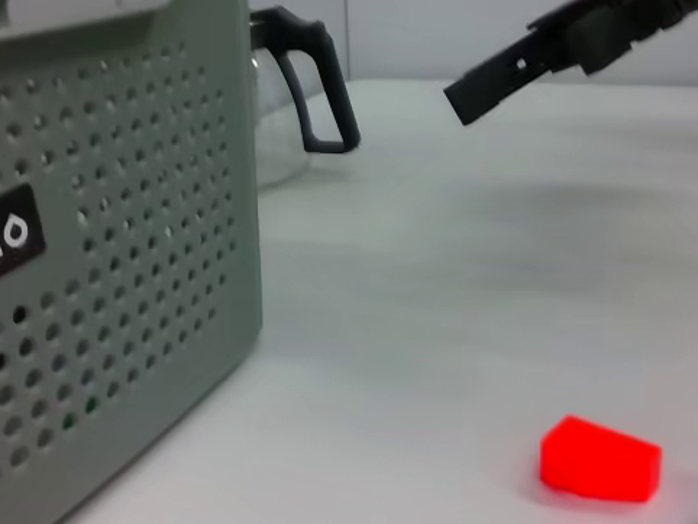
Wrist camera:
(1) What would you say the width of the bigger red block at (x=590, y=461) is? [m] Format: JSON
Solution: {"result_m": 0.022}
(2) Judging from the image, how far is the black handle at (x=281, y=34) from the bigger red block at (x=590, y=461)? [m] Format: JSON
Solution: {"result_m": 0.382}
